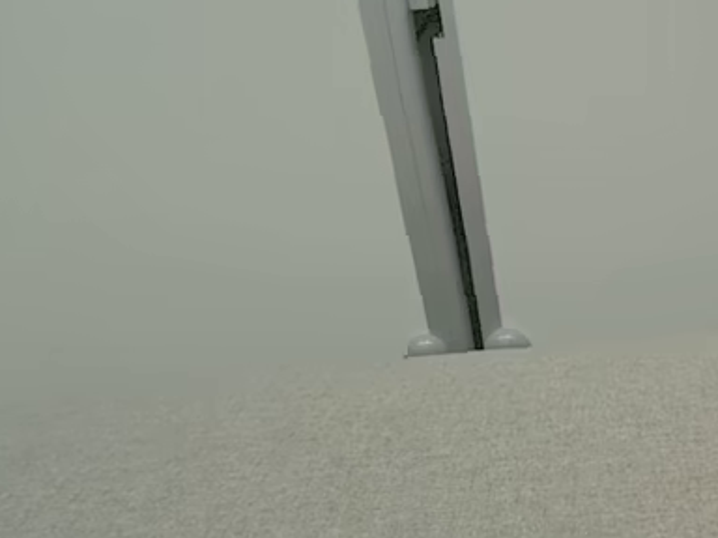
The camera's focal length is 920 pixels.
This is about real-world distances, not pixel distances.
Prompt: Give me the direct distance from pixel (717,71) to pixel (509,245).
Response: Around 21 cm

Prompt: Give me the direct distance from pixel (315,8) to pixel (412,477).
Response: Around 51 cm

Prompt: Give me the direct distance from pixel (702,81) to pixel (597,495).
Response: Around 50 cm

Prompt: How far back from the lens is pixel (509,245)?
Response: Around 78 cm

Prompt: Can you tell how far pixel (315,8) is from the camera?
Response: Around 77 cm

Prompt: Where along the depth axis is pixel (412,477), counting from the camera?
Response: Around 34 cm

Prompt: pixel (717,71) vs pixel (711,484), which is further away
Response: Pixel (717,71)

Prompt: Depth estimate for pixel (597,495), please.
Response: Around 30 cm

